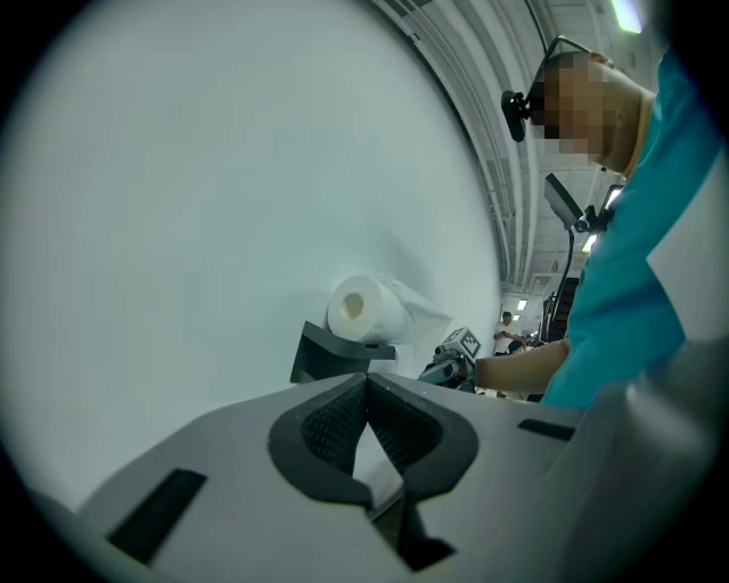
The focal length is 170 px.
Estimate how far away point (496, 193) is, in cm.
142.3
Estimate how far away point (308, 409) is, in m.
0.064
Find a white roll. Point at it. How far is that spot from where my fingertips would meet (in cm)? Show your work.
Where the fingertips would meet: pixel (377, 369), depth ≈ 11.0 cm
White roll: pixel (366, 312), depth ≈ 21.6 cm
Ahead = object depth - fingertip depth = 21.6 - 11.0 = 10.6 cm
Right of the fingertips ≈ -0.7 cm
Down from the fingertips ≈ -2.6 cm
Distance = √(ahead² + right² + down²) = √(10.6² + (-0.7)² + (-2.6)²) = 10.9 cm
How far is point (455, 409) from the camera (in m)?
0.061
